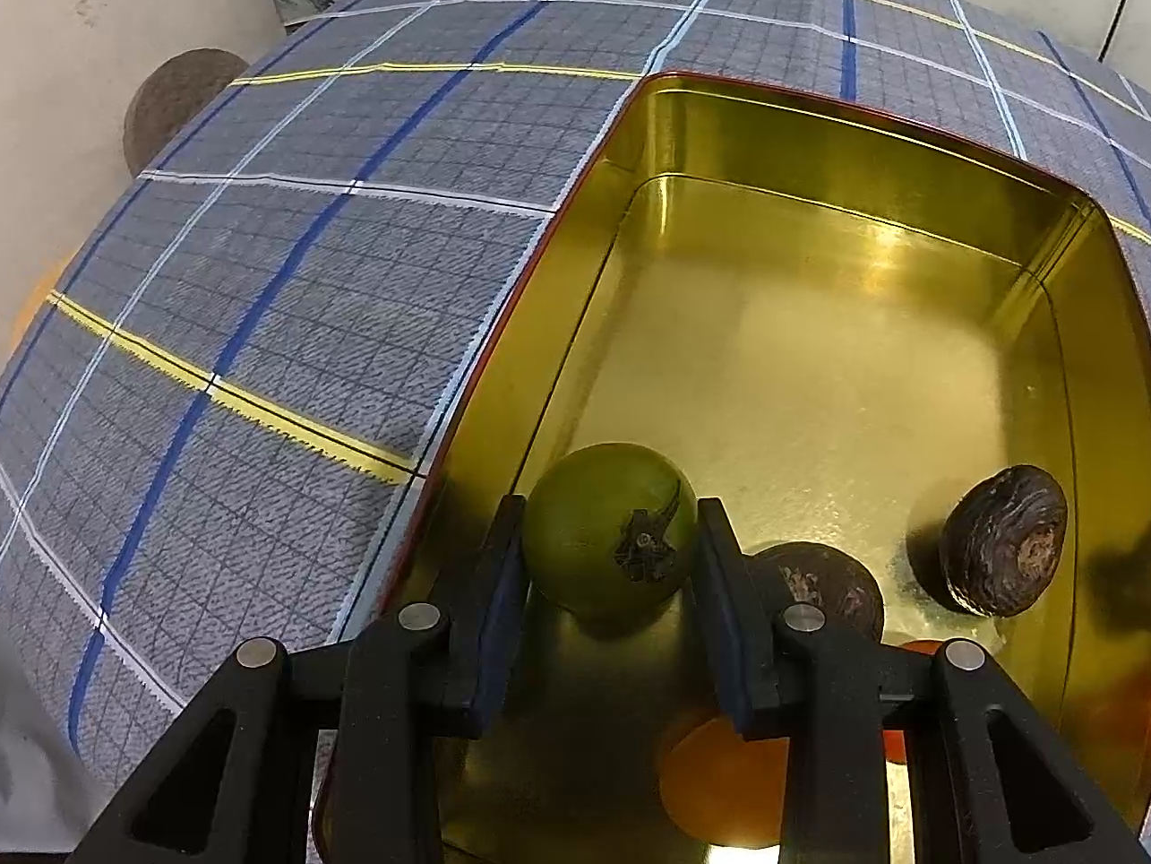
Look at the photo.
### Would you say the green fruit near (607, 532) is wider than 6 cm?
No.

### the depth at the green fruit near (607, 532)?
Around 9.7 cm.

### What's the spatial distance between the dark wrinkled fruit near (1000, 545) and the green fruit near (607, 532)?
Around 9.5 cm.

